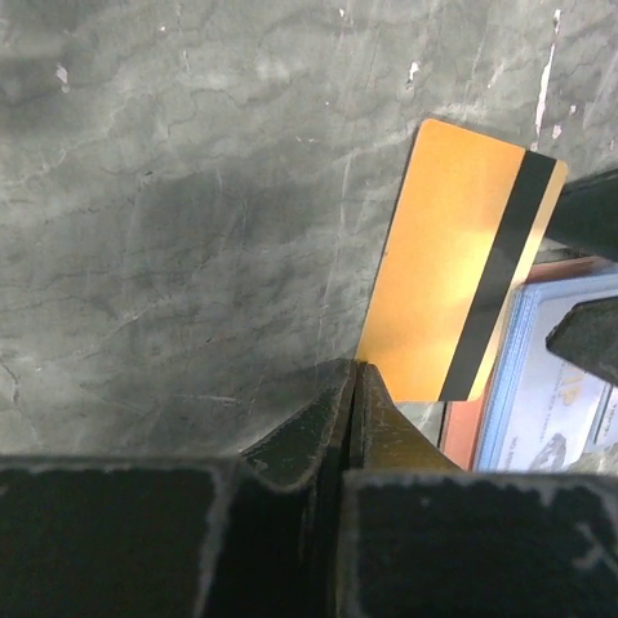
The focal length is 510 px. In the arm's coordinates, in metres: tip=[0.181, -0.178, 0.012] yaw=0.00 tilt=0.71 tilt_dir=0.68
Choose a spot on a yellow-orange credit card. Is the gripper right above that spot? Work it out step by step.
Yellow-orange credit card: pixel (479, 196)
Going straight down, the gripper lands at: (369, 364)
Offset right in the picture ≈ 0.037 m
Offset up in the picture ≈ 0.048 m
Picture right, in the arm's axes = (cos(yaw), sin(yaw)) = (cos(0.00), sin(0.00)) = (1.000, 0.000)
Picture up, in the arm's axes = (-sin(yaw), cos(yaw)) = (0.000, 1.000)
Move = offset right × picture right + offset up × picture up = 0.037 × (1.000, 0.000) + 0.048 × (0.000, 1.000) = (0.037, 0.048) m
New position = tip + move = (0.181, -0.178) + (0.037, 0.048) = (0.218, -0.130) m
Distance to move = √(0.037² + 0.048²) = 0.061 m
Lined up (within 0.02 m)? 0.061 ≥ 0.02, so no
